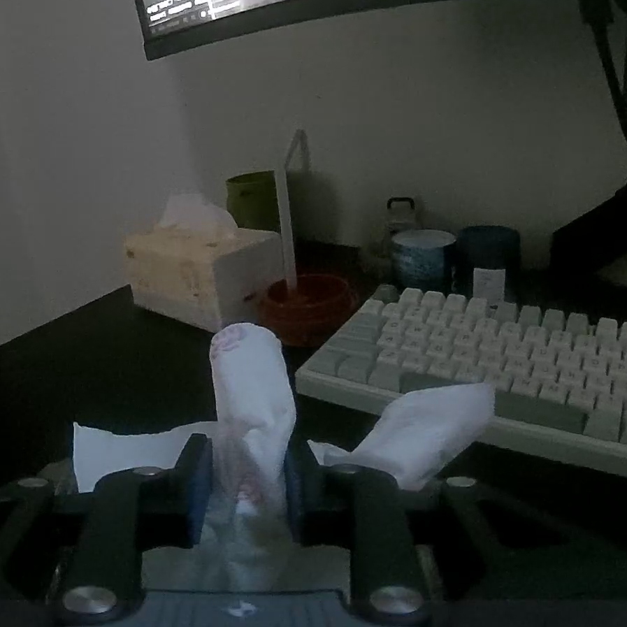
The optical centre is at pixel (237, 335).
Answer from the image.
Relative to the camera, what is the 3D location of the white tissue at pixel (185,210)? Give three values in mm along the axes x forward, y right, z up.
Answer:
(536, -57, 110)
